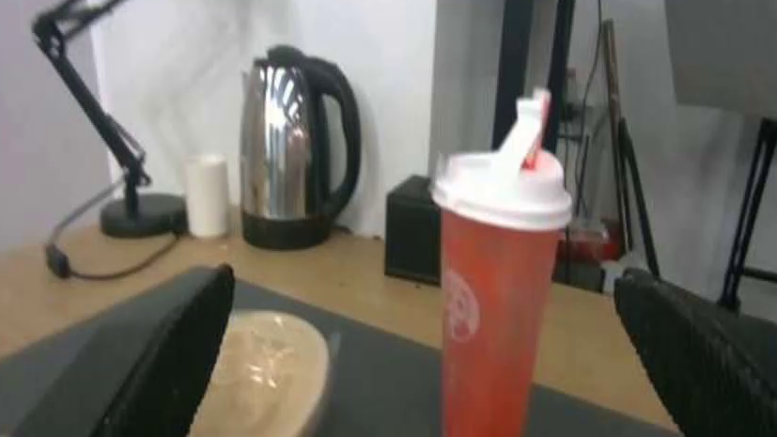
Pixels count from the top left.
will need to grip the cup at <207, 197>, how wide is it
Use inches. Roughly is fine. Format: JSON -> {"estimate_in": 3}
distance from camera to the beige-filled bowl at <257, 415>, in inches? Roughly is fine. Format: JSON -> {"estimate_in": 15}
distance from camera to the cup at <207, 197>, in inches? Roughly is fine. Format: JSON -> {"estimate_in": 29}
